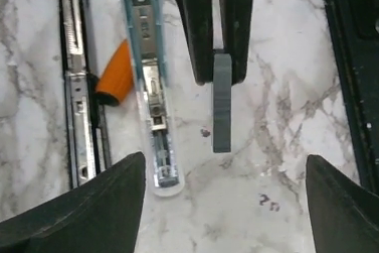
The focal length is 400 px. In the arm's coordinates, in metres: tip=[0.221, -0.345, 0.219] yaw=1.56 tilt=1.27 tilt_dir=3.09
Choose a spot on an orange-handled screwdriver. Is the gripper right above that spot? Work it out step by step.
Orange-handled screwdriver: pixel (116, 72)
Going straight down, the gripper lands at: (224, 164)
Error right in the picture ≈ -0.079 m
Error up in the picture ≈ 0.125 m
Picture right, in the arm's axes = (cos(yaw), sin(yaw)) = (cos(1.56), sin(1.56)) = (0.011, 1.000)
Picture up, in the arm's axes = (-sin(yaw), cos(yaw)) = (-1.000, 0.011)
Move = error right × picture right + error up × picture up = -0.079 × (0.011, 1.000) + 0.125 × (-1.000, 0.011) = (-0.126, -0.078) m
New position = tip + move = (0.221, -0.345) + (-0.126, -0.078) = (0.095, -0.423) m
Length of the move = √((-0.126)² + (-0.078)²) = 0.148 m
Lined up (within 0.02 m)? 0.148 ≥ 0.02, so no
